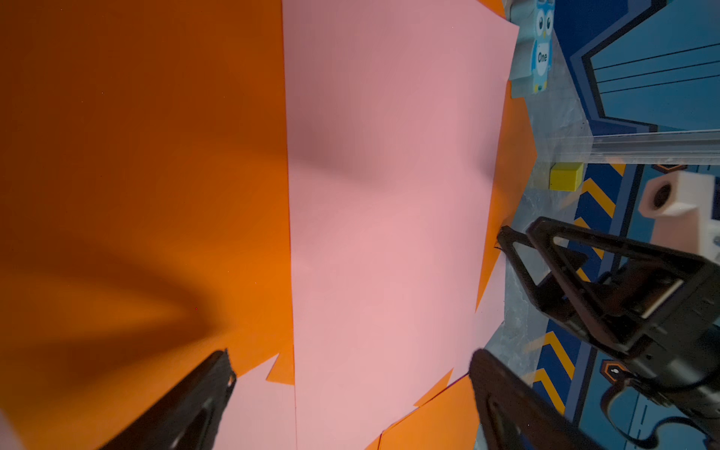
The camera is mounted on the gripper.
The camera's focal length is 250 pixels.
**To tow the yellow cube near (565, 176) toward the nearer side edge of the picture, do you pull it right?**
yes

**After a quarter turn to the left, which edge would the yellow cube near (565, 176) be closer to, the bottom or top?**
top

